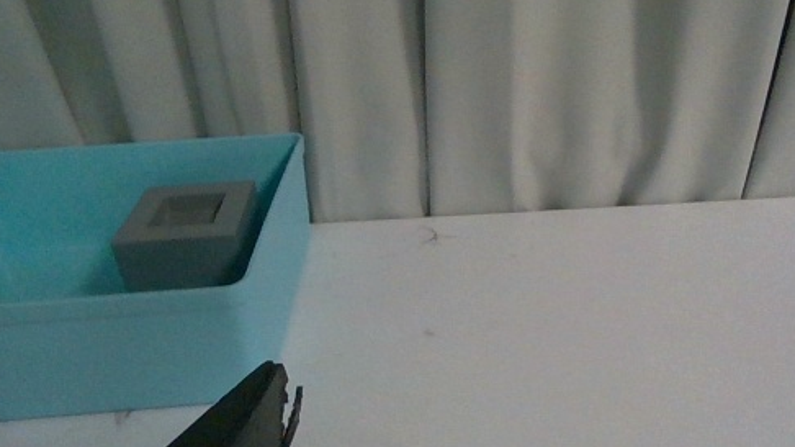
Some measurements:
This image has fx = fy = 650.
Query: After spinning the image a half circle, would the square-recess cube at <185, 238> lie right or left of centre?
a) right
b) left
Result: a
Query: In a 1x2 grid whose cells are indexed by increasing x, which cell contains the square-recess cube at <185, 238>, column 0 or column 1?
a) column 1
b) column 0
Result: b
